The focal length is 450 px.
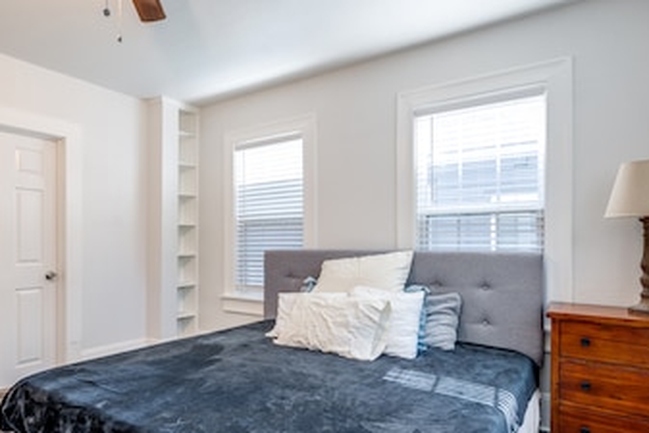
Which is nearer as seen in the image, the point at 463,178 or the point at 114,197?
the point at 463,178

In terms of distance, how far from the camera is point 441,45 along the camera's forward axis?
324 cm

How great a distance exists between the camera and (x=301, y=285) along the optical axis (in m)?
3.42

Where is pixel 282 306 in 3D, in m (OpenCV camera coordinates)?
(-0.29, 0.56, 2.68)

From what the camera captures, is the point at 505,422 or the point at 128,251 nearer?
the point at 505,422

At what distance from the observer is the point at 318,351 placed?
236 cm

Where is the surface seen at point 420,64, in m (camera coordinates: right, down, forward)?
(0.62, -1.04, 3.30)

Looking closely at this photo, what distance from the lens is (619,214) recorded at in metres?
2.38

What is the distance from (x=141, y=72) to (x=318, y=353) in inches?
104

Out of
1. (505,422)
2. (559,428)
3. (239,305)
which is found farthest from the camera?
(239,305)

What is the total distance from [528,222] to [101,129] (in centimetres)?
339

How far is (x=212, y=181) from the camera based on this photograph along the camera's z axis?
4299 mm

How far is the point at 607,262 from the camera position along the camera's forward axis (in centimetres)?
272

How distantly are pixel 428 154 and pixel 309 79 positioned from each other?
1.20 metres

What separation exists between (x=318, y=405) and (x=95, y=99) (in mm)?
3342

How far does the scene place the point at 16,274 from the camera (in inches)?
123

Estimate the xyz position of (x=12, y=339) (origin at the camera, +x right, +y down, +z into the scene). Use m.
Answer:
(-2.43, 0.96, 3.08)

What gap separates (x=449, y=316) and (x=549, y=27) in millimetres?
1804

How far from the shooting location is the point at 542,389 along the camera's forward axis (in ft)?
9.17

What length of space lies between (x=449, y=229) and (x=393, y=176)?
544 mm

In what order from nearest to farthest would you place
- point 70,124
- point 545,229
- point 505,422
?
point 505,422, point 545,229, point 70,124

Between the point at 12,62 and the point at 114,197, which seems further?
the point at 114,197

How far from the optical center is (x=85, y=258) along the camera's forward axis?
3.53 meters
